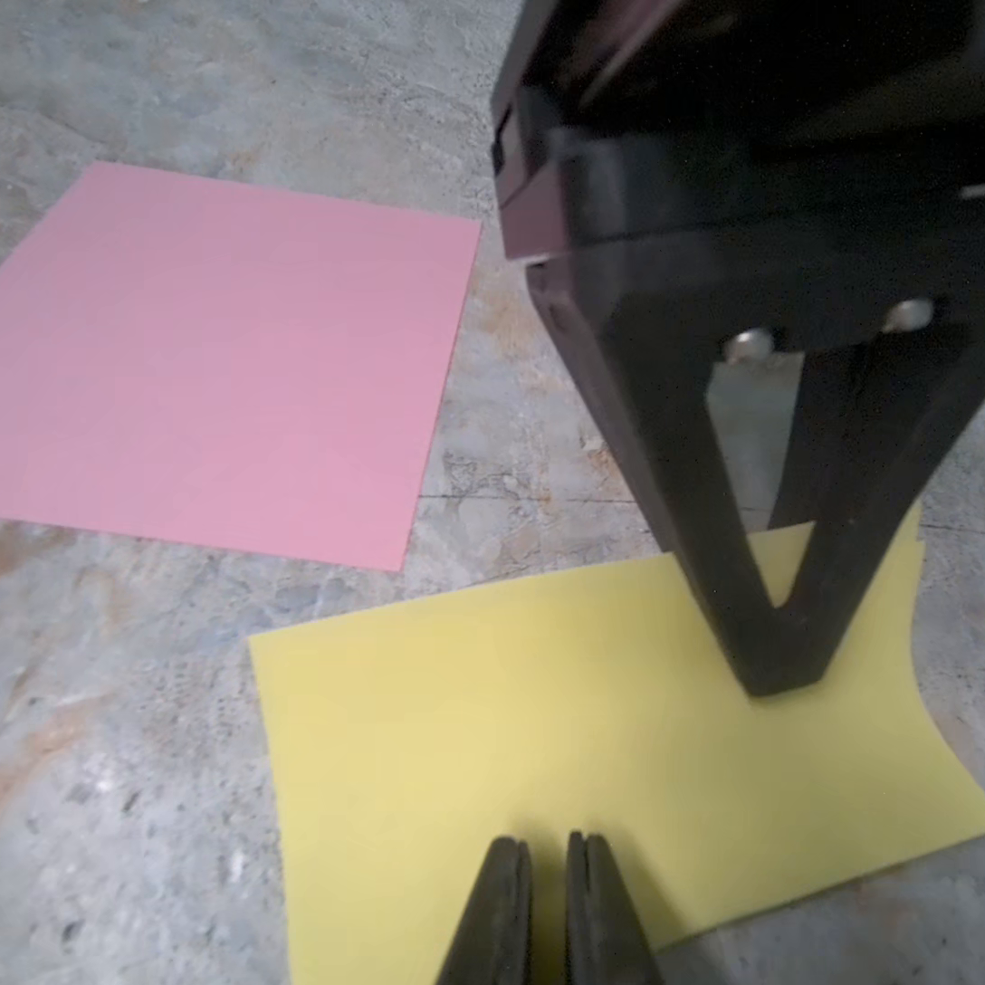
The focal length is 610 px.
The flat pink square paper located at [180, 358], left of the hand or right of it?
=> Left.
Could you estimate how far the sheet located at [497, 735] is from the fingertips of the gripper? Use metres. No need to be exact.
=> 0.02 metres.
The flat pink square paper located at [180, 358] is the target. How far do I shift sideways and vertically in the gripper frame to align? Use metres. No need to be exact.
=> Left 0.09 metres; up 0.06 metres.
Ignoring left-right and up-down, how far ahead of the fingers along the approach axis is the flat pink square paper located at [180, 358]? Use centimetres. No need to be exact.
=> 9 centimetres.
